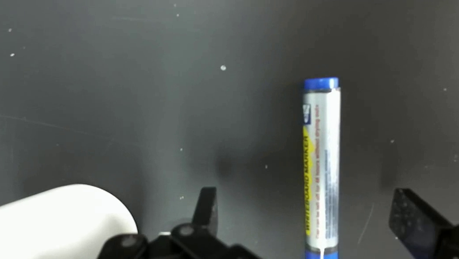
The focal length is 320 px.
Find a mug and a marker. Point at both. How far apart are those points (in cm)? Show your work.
Mug: pixel (49, 253), depth ≈ 12.9 cm
Marker: pixel (322, 168), depth ≈ 16.7 cm
Difference across the image ≈ 12.1 cm
Depth difference = 16.7 - 12.9 = 3.8 cm
Straight-line distance = √(difference across the image² + depth difference²) = √(12.1² + 3.8²) = 12.7 cm
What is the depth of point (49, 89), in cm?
18.8
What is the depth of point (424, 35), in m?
0.166
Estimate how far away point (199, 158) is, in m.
0.189
